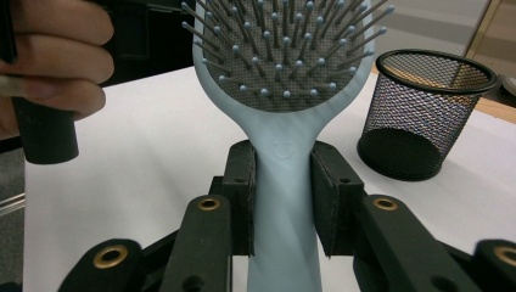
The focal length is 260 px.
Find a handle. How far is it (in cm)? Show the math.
Location: (45, 123)
Opposite edges: (42, 106), (51, 163)
Size in the image = √((51 - 42)² + (163 - 106)²) = 58 px
Real size ≈ 3.4 cm
Depth = focal length · real size / size in the image = 260 · 3.4 / 58 = 15.2 cm
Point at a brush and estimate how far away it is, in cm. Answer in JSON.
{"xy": [284, 51], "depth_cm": 8.7}
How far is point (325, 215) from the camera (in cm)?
8.0
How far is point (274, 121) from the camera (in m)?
0.092
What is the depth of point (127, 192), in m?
0.251
